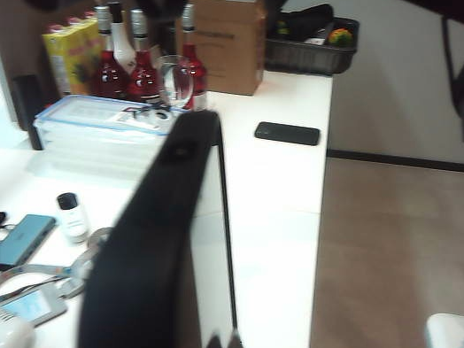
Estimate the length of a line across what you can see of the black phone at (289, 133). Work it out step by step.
Real size ≈ 16.4 cm
Edge pixels: (256, 129), (319, 137)
Size in pixels = sqrt((319 - 256)^2 + (137 - 129)^2) = 64 px
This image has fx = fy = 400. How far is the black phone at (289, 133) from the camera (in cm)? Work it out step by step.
Distance from the camera = focal length * real size / size in pixels = 400 * 16.4 / 64 = 102.5 cm
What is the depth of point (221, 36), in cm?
116.2
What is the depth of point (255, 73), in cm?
122.8
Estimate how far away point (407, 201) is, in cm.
214.6
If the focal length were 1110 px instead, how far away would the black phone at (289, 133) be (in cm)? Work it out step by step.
Distance from the camera = focal length * real size / size in pixels = 1110 * 16.4 / 64 = 284.4 cm
